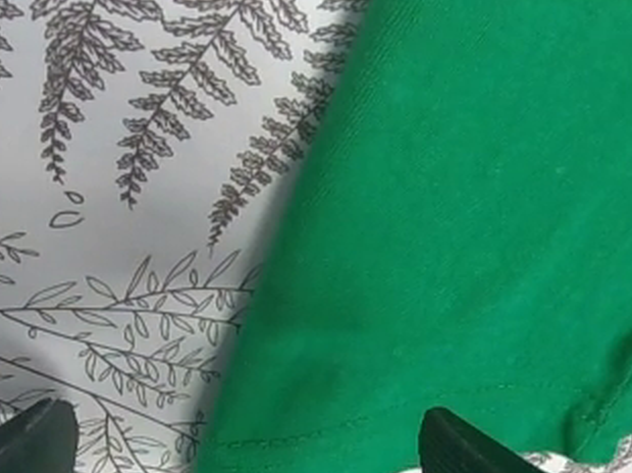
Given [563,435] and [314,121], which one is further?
[563,435]

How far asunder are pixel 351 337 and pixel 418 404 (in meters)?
0.04

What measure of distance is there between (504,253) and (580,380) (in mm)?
62

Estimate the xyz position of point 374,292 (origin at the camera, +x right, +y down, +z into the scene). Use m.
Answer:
(0.011, 0.011, 0.151)

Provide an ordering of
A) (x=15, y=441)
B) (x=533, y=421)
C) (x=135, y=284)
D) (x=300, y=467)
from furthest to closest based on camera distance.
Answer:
(x=533, y=421), (x=300, y=467), (x=135, y=284), (x=15, y=441)

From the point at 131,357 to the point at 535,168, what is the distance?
8.2 cm

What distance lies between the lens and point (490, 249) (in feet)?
0.51

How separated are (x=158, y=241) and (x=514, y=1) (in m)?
0.07

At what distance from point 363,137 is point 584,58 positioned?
0.04 m

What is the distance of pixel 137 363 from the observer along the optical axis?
0.15 m

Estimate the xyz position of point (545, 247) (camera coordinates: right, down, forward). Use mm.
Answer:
(45, 3, 162)

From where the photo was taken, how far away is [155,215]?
131 mm

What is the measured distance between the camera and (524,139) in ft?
0.47

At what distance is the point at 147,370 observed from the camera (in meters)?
0.15

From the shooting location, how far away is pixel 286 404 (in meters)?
0.16

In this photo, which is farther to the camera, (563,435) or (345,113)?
(563,435)

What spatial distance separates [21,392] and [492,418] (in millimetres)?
114

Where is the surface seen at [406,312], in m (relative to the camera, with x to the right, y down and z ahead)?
(0.018, 0.015, 0.158)

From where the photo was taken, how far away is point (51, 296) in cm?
13.2

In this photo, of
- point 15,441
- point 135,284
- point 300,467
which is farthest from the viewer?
point 300,467

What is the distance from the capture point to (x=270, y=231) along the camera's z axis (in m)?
0.14

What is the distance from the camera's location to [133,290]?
0.455ft
